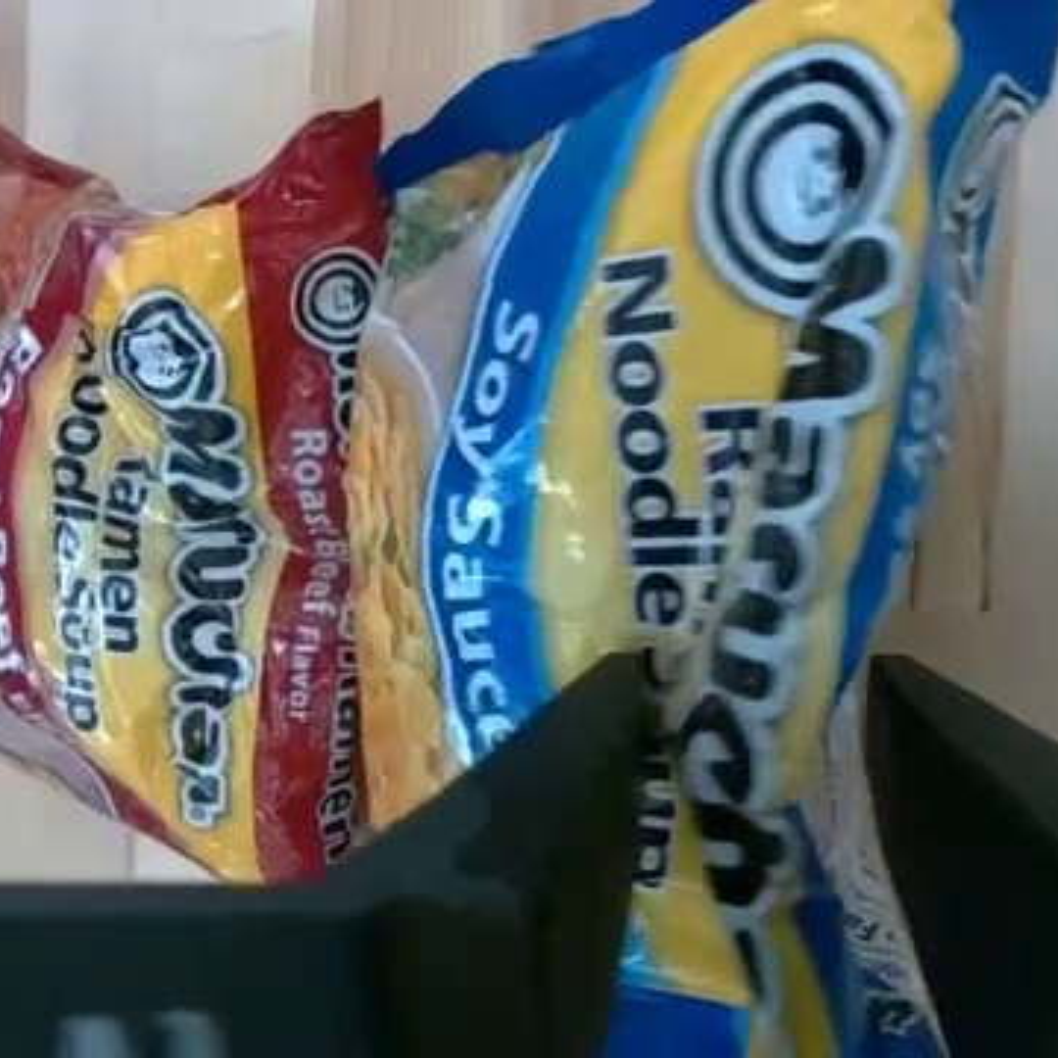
If the printed logo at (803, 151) is tapped gently on its right side as the camera sees it, so it shifts a bit, are the packet at (142, 336) and the printed logo further apart or closer together afterwards?
closer together
A point further along the ray from the printed logo past the packet at (142, 336) lies on which side of the packet at (142, 336), right or left?
left
